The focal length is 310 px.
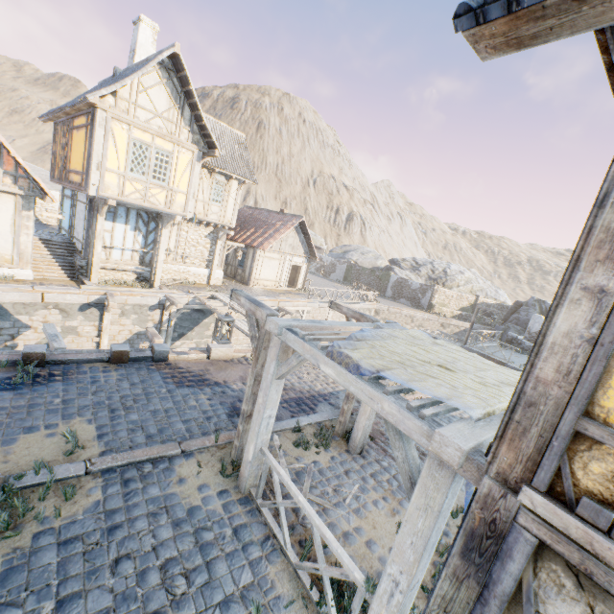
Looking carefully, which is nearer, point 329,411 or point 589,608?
point 589,608

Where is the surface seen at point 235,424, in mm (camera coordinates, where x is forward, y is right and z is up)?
(6852, -1595, -2623)

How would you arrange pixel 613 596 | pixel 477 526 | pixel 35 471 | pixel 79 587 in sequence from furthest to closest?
pixel 35 471 > pixel 79 587 > pixel 477 526 > pixel 613 596

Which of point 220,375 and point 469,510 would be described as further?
point 220,375

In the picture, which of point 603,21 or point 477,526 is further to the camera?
point 477,526

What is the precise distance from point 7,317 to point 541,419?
15351mm

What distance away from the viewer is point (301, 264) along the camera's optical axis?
2630 centimetres

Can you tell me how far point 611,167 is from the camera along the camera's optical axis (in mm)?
1825

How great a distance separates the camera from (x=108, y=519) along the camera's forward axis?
4191 mm

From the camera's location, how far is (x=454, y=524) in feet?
18.5

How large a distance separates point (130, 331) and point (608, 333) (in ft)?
52.9

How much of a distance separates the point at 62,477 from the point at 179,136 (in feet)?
43.3

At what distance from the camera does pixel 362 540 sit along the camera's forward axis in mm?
4840

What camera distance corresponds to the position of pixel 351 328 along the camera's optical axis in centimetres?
542

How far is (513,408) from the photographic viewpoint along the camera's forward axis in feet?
6.98

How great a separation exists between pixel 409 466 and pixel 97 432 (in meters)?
5.60

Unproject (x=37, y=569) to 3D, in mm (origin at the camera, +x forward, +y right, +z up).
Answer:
(3471, -3042, -2966)

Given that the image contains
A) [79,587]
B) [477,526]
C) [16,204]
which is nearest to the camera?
[477,526]

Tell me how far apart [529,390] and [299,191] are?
7875 centimetres

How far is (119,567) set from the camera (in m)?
3.68

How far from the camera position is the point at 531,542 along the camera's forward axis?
1.95 m

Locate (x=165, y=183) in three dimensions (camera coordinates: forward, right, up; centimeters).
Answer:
(1344, -619, 540)

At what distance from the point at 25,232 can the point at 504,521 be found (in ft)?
54.6
